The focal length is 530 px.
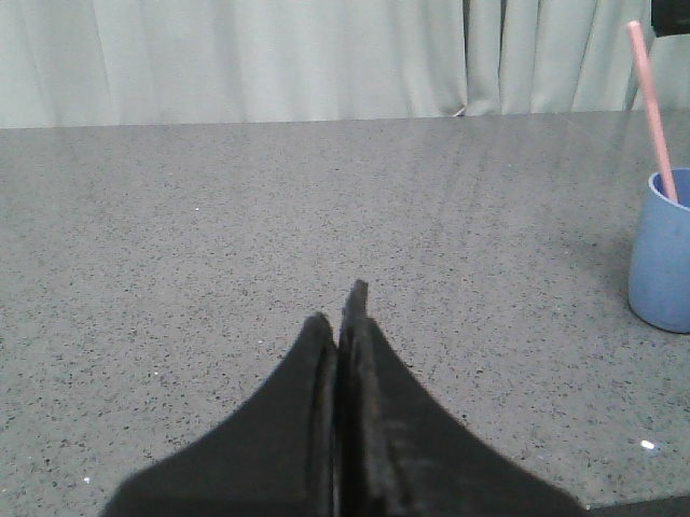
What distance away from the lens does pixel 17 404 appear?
333mm

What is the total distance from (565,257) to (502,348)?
0.148m

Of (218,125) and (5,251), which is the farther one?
(218,125)

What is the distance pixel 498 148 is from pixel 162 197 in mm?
439

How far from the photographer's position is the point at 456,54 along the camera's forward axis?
2.559ft

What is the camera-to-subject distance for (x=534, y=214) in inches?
21.94

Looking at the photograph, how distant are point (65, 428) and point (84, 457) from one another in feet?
0.091

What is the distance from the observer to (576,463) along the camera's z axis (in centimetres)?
30.0

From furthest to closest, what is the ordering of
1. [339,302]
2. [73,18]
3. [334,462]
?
[73,18], [339,302], [334,462]

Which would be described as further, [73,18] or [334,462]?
[73,18]

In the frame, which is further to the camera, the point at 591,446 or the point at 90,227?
the point at 90,227

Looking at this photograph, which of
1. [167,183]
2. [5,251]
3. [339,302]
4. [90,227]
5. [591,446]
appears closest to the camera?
[591,446]

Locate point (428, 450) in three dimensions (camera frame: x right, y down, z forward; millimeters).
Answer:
(11, 28, 69)

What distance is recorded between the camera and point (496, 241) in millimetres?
509

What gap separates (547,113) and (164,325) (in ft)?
2.289

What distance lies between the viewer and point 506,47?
0.797 metres

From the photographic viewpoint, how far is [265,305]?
0.421 m

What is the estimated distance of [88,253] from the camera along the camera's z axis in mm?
483

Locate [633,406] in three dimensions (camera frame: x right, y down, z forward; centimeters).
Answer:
(18.1, 10.8, 33.6)

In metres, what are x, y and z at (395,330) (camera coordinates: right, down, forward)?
(0.037, 0.072, 0.395)

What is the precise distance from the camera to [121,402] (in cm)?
33.5

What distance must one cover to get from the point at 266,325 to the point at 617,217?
15.18 inches

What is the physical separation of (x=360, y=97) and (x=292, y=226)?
352 millimetres
